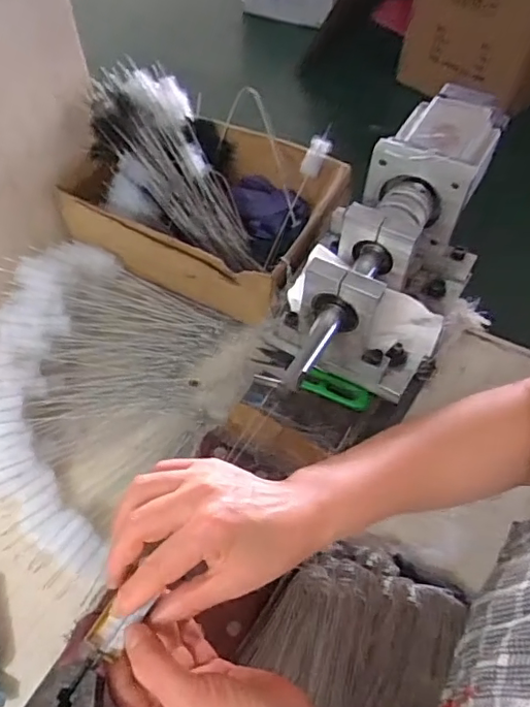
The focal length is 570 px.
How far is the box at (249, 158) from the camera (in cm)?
63.0
